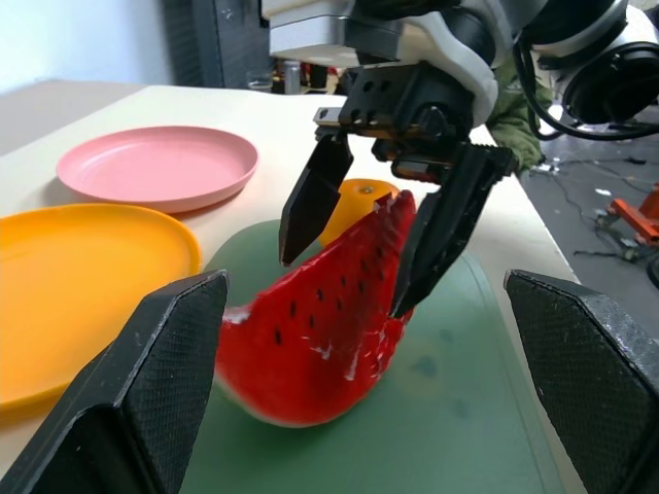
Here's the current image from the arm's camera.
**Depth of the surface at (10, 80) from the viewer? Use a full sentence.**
The distance from the camera to the surface at (10, 80) is 67.7 cm.

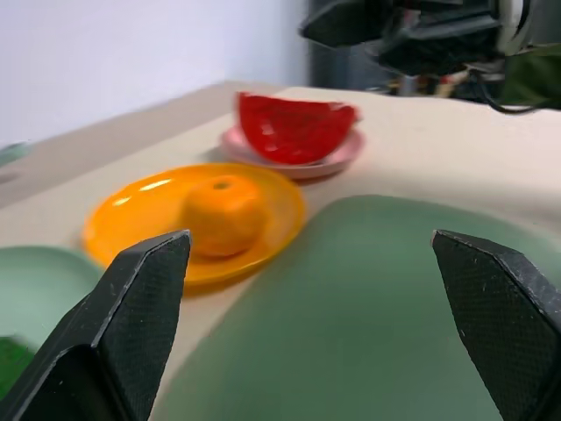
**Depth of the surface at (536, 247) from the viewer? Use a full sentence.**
The distance from the camera to the surface at (536, 247) is 28.0 cm.

